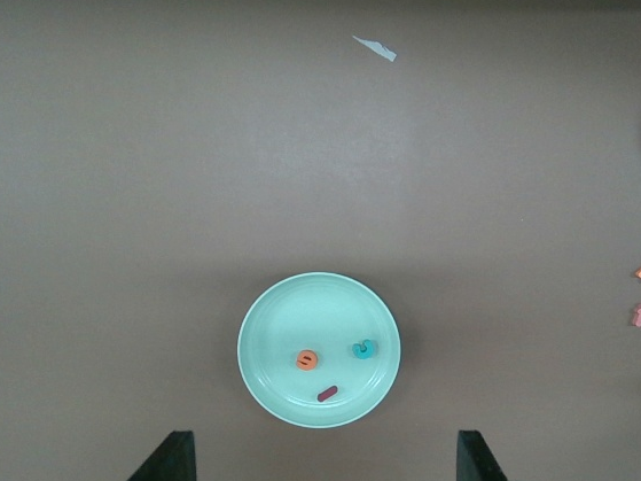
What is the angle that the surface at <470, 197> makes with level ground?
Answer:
About 0°
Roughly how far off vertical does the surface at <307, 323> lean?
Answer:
About 89°
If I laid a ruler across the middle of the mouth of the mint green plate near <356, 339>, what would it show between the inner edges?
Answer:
About 186 mm
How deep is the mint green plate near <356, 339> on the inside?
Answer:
About 21 mm
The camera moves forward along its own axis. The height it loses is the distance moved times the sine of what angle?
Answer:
About 85°
